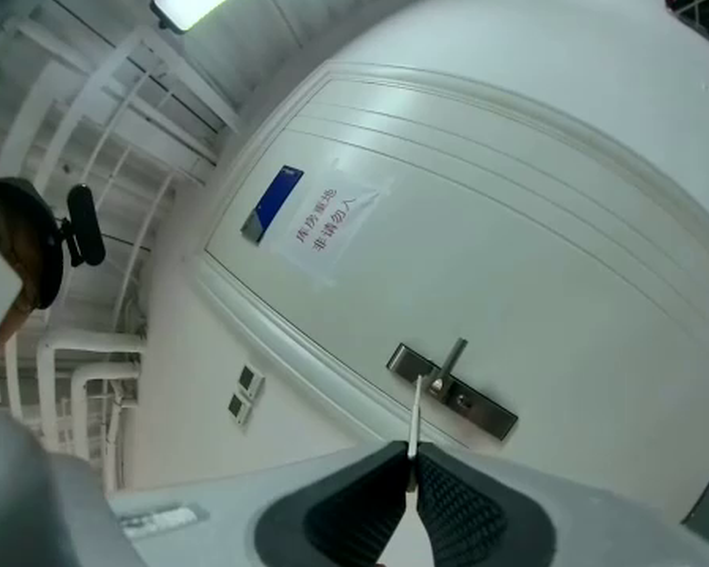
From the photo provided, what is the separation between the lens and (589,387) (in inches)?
13.30

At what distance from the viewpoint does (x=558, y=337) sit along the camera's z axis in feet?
1.310

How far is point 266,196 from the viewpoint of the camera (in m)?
0.844

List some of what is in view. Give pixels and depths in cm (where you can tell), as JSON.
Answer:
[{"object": "lock plate", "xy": [455, 394], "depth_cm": 45.9}, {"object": "key", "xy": [414, 422]}]

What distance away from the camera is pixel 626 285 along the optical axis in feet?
1.139

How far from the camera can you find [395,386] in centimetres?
52.8

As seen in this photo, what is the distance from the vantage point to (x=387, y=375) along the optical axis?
0.542 meters

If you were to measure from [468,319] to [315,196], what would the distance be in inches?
22.72

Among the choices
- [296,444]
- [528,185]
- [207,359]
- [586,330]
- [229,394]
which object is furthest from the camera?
[207,359]

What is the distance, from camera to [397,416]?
50.2 cm

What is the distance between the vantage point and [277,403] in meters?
0.642

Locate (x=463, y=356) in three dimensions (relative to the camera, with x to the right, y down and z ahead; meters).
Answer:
(0.241, 0.161, 0.480)

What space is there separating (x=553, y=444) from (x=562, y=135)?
33.47 inches

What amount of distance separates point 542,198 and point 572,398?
0.504 m

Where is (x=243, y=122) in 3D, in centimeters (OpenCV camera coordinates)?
(-55.3, -77.0, 106.1)

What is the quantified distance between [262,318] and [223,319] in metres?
0.188

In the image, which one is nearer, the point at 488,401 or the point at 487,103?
the point at 488,401

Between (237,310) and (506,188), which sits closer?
(506,188)
